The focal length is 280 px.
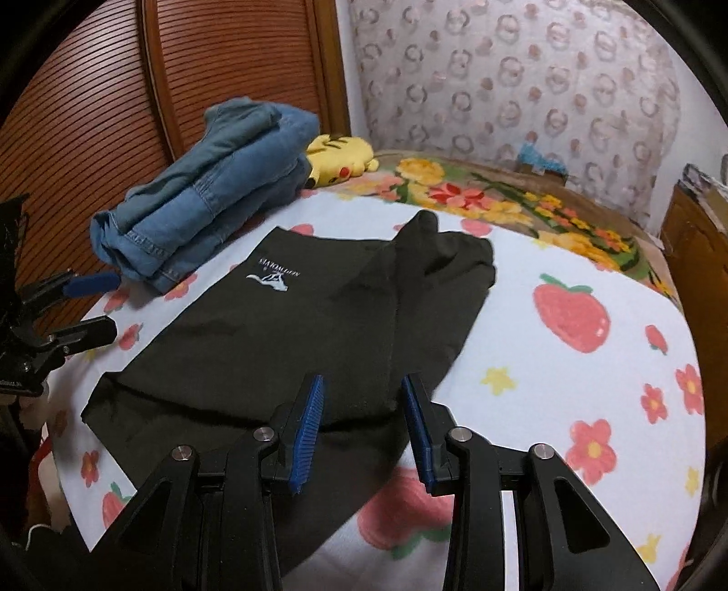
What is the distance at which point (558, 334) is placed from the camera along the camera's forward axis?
168 mm

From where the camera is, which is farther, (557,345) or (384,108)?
(384,108)

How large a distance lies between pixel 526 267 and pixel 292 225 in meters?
0.236

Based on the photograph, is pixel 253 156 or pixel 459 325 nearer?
pixel 459 325

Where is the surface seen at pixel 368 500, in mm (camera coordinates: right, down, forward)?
(5, 86, 114)

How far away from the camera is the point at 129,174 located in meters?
0.489

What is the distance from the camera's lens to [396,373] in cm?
14.9

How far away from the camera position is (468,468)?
63mm

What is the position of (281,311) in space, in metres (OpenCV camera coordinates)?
(-0.052, -0.001, 0.194)

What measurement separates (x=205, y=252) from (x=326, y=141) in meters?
0.877

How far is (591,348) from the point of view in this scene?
0.509 feet

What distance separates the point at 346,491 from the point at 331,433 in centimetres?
3.1

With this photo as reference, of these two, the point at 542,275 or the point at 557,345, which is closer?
the point at 557,345

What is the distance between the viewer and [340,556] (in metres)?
0.096

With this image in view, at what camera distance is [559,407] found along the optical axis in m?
0.133

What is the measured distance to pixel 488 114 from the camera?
4.706 feet

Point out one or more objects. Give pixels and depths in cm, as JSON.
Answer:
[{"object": "yellow plush toy", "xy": [341, 155], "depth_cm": 92.2}]
